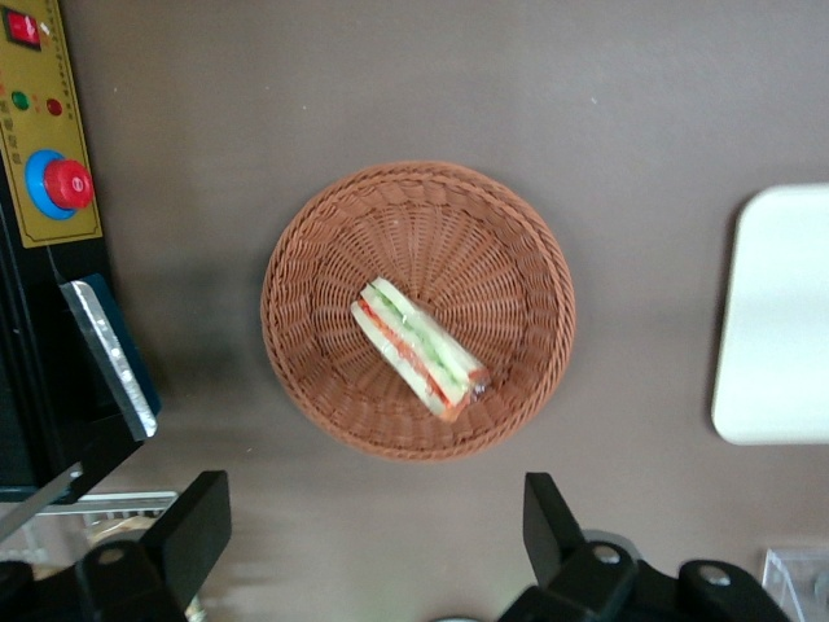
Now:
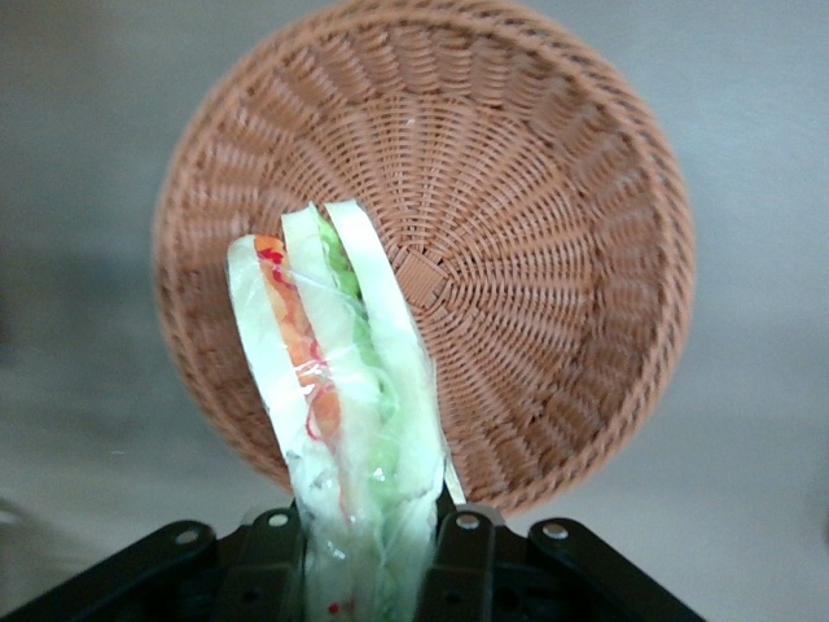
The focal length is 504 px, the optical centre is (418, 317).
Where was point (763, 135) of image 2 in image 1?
[608, 188]
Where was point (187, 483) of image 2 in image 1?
[297, 461]
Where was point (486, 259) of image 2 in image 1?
[455, 294]
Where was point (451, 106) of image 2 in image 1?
[417, 210]
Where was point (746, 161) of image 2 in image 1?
[602, 205]
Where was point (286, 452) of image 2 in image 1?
moved
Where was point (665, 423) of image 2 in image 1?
[588, 368]
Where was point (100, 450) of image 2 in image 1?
[239, 450]
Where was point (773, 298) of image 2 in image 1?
[637, 282]
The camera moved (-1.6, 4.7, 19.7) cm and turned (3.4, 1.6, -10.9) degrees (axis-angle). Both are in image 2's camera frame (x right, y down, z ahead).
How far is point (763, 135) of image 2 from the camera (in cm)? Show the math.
Match in image 1: (608, 188)
Lens distortion: small
Without the rotation = (608, 188) rotated by (-3.4, -1.6, 10.9) degrees = (608, 256)
Disparity in x = 608 − 763 = -155 px
Pixels from centre = 608 − 418 = 190 px
Depth = (focal length × move right − pixels from centre × move ahead) / disparity = (504 × (-1.6) − 190 × 19.7) / (-155) = (-806.4 − 3743) / (-155) = -4549.4 / (-155) = 29.4 cm
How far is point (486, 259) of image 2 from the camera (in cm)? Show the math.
Match in image 1: (455, 294)
Lens distortion: small
Without the rotation = (455, 294) rotated by (-3.4, -1.6, 10.9) degrees = (442, 330)
Disparity in y = 330 − 259 = 71 px
Pixels from centre = 330 − 317 = 13 px
Depth = (focal length × move down − pixels from centre × move ahead) / disparity = (504 × 4.7 − 13 × 19.7) / 71 = (2368.8 − 256.1) / 71 = 2112.7 / 71 = 29.8 cm
